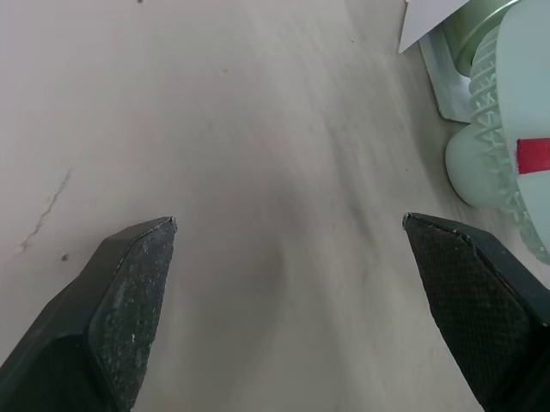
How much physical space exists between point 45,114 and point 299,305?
0.102 meters

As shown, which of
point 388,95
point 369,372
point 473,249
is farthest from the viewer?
point 388,95

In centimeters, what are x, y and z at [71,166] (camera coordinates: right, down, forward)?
(-5.9, -1.2, 9.8)

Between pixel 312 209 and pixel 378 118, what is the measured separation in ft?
0.243

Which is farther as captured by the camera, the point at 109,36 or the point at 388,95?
the point at 388,95

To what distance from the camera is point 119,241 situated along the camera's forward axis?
74mm

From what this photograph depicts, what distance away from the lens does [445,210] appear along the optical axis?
190 mm

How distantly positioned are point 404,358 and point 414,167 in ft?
0.325

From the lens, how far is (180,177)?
112mm

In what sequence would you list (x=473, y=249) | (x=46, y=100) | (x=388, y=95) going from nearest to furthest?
(x=473, y=249)
(x=46, y=100)
(x=388, y=95)

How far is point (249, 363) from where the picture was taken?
10.7 cm

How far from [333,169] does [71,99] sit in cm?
10.2

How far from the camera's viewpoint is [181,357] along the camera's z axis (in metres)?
0.096

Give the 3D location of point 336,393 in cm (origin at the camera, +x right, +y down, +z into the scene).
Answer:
(2.2, 6.7, 12.0)

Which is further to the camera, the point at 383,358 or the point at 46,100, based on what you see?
the point at 383,358

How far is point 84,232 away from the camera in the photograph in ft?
0.310

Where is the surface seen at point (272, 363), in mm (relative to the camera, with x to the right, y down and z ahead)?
(0, 52, 111)

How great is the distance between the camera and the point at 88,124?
10.3cm

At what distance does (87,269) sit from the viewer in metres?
0.066

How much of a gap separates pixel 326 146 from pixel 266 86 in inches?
1.45

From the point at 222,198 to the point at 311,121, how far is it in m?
0.059

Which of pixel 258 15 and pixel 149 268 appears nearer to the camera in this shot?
pixel 149 268

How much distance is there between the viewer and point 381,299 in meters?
0.144
